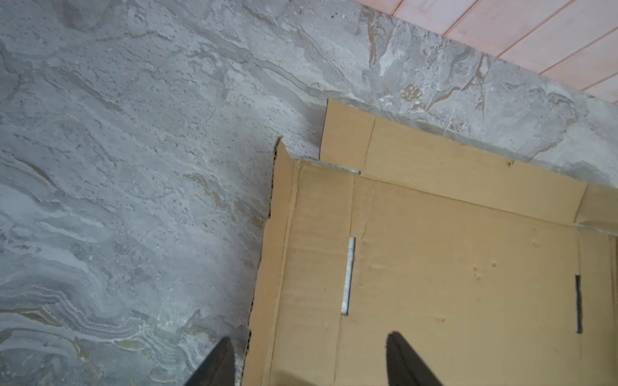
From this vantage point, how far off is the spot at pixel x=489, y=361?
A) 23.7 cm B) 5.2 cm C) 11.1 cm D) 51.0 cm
A)
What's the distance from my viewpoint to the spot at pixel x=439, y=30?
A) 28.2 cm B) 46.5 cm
A)
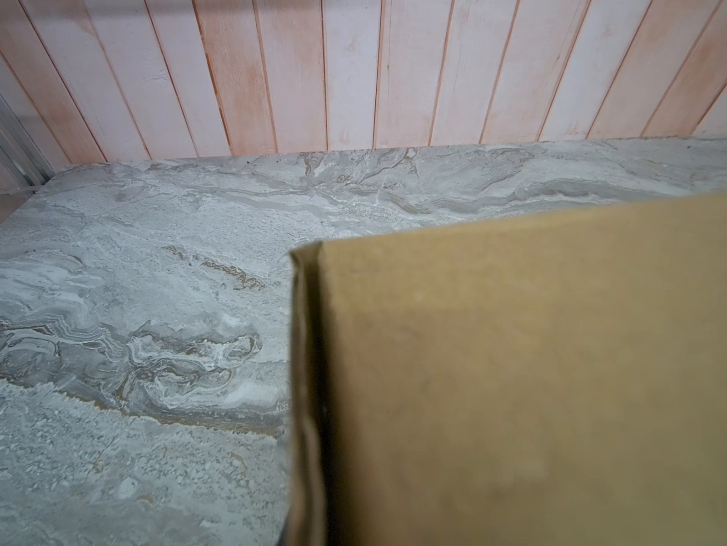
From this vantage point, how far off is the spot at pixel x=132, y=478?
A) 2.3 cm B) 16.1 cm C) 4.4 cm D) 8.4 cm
B)
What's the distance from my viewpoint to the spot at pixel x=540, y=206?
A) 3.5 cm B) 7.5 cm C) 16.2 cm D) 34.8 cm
D)
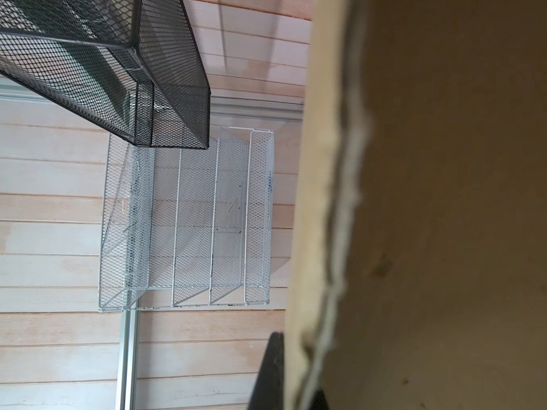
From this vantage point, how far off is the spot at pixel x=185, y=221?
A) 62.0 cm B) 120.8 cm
A)
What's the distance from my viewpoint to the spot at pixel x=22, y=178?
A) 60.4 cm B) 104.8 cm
A)
